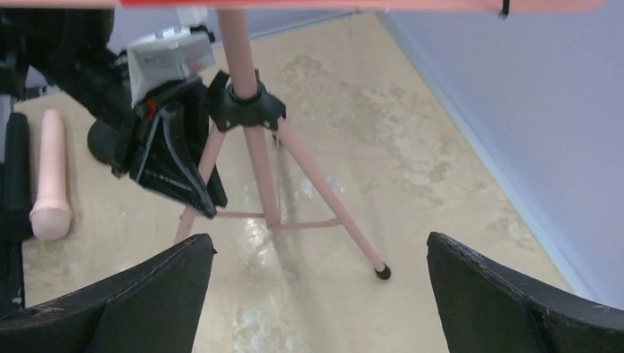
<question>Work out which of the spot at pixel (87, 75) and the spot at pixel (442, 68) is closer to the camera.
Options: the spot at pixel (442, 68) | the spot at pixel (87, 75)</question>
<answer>the spot at pixel (87, 75)</answer>
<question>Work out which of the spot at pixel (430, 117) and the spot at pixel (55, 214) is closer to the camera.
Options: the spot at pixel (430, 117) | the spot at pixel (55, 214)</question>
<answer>the spot at pixel (55, 214)</answer>
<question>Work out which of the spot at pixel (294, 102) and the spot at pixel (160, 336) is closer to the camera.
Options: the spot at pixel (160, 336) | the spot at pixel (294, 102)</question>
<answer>the spot at pixel (160, 336)</answer>
